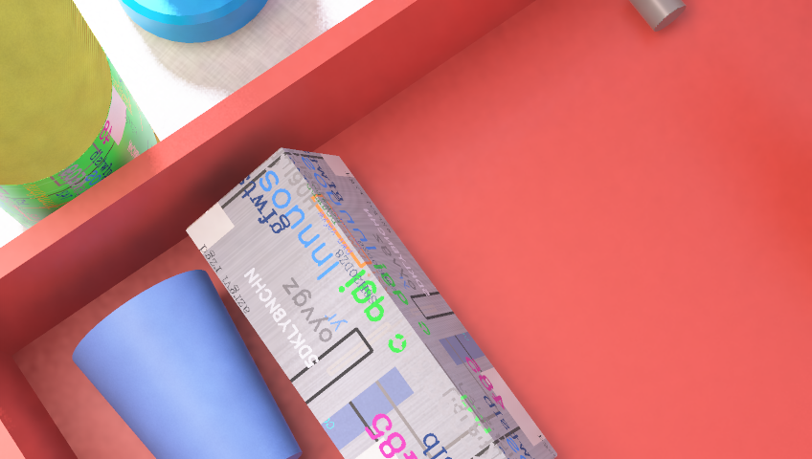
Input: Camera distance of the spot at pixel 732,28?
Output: 0.769 m.
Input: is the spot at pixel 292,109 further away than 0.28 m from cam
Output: Yes.
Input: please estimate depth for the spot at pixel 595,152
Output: 0.752 m.
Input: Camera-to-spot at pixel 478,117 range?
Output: 0.757 m.
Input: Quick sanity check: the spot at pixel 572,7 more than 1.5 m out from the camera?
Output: No.
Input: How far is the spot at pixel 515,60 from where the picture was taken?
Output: 0.765 m.
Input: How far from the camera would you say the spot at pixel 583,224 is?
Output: 0.742 m.
